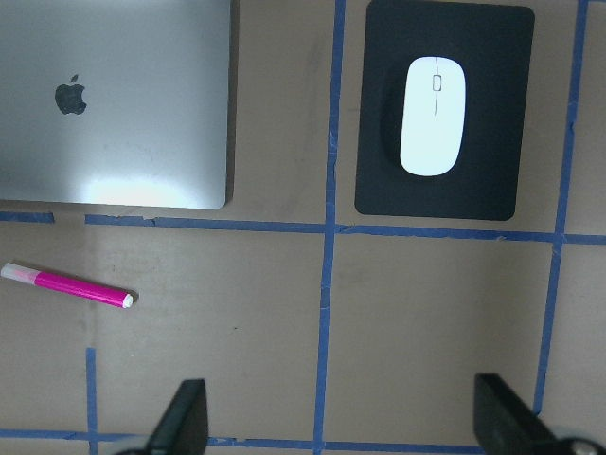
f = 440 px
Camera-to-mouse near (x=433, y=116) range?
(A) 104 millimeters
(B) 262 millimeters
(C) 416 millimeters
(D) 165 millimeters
C
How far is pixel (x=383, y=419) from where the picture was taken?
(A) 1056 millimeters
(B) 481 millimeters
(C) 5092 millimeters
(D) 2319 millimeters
B
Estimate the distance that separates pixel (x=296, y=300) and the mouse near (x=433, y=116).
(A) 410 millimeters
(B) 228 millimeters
B
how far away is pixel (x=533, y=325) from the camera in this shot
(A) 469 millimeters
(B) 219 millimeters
A
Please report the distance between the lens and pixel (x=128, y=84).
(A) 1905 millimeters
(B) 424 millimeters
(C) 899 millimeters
B
